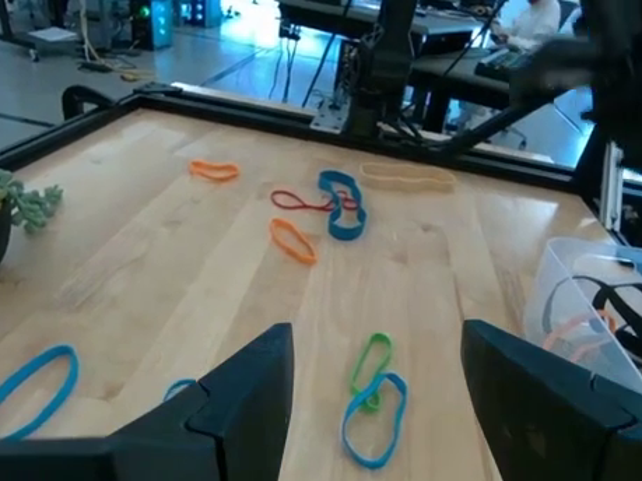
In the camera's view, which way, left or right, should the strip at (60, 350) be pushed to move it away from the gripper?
Left.
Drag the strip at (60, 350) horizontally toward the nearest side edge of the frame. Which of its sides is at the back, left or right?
Right.
